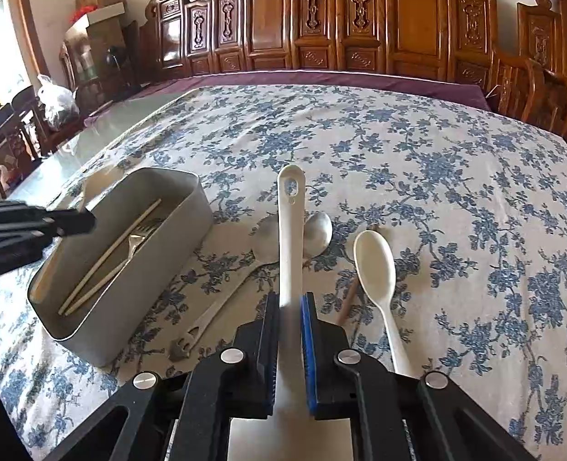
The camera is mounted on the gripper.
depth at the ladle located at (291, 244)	14.3cm
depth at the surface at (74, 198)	40.4cm
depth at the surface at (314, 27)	103.5cm
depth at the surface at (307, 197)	30.7cm
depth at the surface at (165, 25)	135.3cm
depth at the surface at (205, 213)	27.6cm
